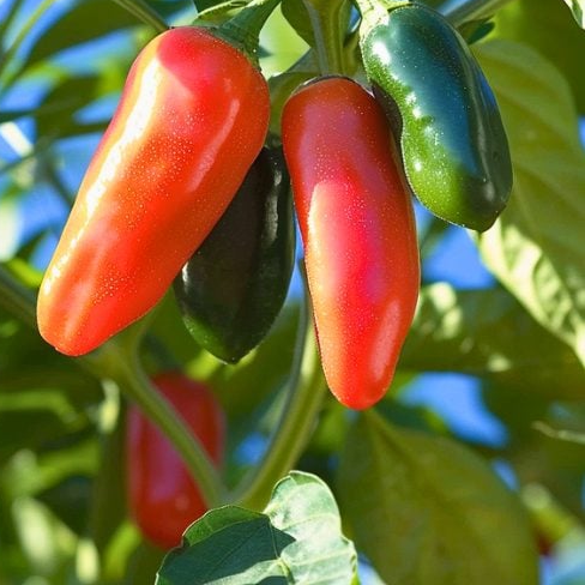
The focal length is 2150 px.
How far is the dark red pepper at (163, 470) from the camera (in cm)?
64.0
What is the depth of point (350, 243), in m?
0.41
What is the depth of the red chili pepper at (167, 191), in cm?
41.4
